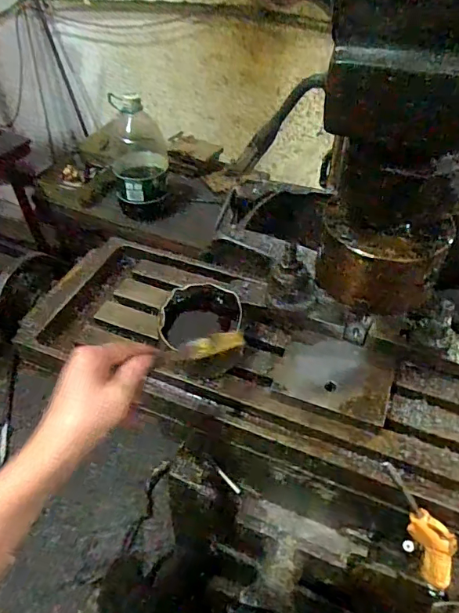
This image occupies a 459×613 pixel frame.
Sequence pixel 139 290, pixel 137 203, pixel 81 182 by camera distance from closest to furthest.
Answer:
1. pixel 139 290
2. pixel 137 203
3. pixel 81 182

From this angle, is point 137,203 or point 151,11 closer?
point 137,203

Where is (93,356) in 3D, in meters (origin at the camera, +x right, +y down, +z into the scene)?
(-0.113, 0.042, 0.383)

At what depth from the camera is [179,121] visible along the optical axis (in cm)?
190.1

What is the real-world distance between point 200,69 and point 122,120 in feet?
1.671

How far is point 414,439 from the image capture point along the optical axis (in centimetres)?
50.2

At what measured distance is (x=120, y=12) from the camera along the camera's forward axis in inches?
70.82

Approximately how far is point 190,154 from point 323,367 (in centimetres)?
131.8

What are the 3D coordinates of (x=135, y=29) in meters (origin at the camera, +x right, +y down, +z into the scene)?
(-0.371, -1.096, 1.818)

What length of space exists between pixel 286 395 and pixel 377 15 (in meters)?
0.378

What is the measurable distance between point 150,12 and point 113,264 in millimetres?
1464

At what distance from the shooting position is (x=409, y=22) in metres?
0.289

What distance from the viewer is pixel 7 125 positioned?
2.090 m

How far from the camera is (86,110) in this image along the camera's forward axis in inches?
82.22

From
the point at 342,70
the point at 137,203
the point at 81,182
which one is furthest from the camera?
the point at 81,182

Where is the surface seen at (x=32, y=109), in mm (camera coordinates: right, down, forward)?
(-885, -885, 2064)

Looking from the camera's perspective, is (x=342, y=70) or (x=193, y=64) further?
(x=193, y=64)

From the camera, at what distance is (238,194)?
0.859 metres

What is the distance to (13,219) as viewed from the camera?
1848 mm

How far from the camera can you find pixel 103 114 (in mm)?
2099

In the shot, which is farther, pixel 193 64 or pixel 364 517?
pixel 193 64

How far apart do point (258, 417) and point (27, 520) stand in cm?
26.8

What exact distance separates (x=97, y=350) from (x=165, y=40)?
174.8cm
